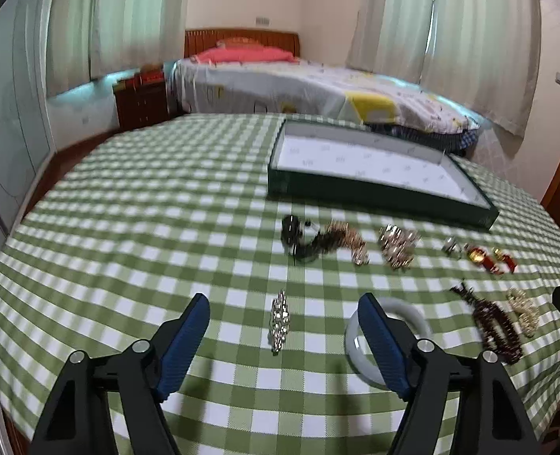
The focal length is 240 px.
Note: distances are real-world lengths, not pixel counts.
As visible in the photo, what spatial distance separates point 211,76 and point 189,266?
1383 mm

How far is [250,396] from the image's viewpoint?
118 millimetres

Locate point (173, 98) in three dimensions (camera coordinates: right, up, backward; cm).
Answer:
(-102.3, 123.9, -193.5)

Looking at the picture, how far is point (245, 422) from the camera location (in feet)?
0.342

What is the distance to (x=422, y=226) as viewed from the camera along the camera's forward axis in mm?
252

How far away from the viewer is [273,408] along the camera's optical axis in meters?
0.112

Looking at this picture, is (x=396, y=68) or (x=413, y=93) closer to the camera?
(x=413, y=93)

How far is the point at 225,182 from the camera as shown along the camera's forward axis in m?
0.290

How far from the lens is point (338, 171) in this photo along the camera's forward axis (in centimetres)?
33.1

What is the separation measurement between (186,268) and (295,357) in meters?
0.111

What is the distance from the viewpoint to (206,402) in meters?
0.111

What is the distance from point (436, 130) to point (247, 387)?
1200 mm

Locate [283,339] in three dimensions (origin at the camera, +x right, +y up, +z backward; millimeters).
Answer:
(2, -73, -148)

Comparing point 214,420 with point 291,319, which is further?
point 291,319

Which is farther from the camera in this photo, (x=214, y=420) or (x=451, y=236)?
(x=451, y=236)

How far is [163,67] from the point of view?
5.225 feet

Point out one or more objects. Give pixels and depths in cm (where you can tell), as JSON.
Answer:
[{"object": "white bangle", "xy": [352, 342]}, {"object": "green checked tablecloth", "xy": [126, 217], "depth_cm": 23.2}]

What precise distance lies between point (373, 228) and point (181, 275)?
19.1cm
